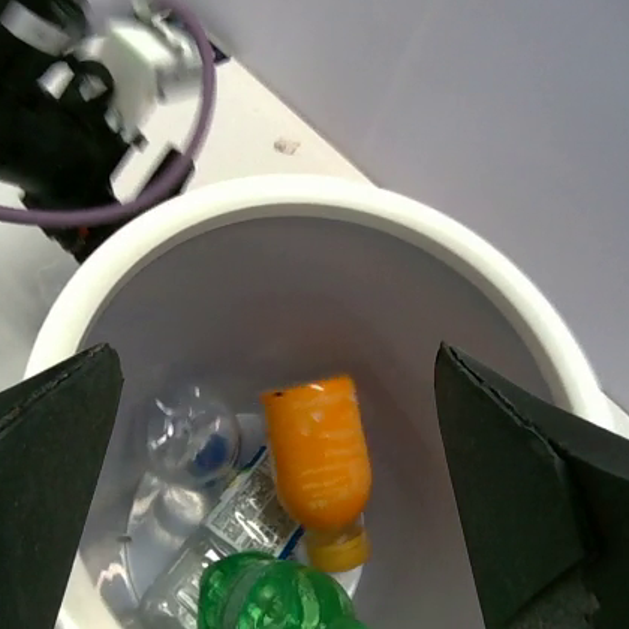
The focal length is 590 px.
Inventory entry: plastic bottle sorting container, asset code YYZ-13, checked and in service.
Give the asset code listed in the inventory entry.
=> The asset code listed is YYZ-13.
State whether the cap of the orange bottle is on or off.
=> On
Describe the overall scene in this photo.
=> The camera looks down into a round white container holding several plastic bottles, including clear, orange and green ones. Dark gripper fingers come in from the left and right edges. Outside the container are a pale surface and, at the upper left, some blurry black and silver equipment with a purple cable.
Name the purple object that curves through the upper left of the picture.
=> A purple cable or tube
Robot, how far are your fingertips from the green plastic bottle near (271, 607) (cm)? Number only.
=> 19.3
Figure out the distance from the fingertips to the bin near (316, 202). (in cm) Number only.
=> 16.7
